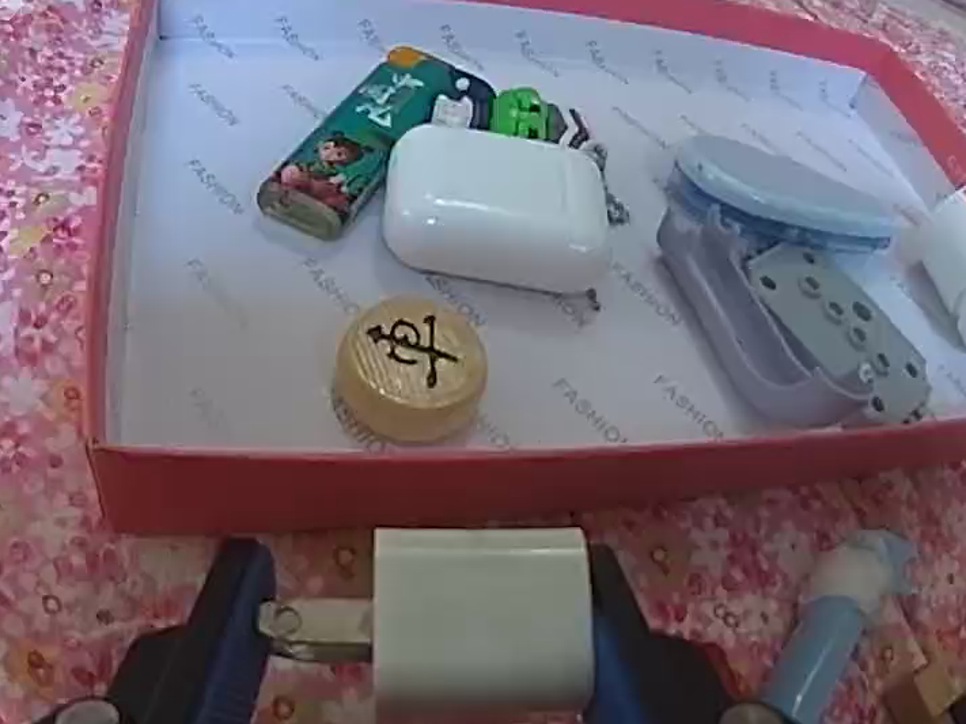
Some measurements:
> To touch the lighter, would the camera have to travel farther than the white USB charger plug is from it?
Yes.
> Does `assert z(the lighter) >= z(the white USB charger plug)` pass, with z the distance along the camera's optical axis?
Yes.
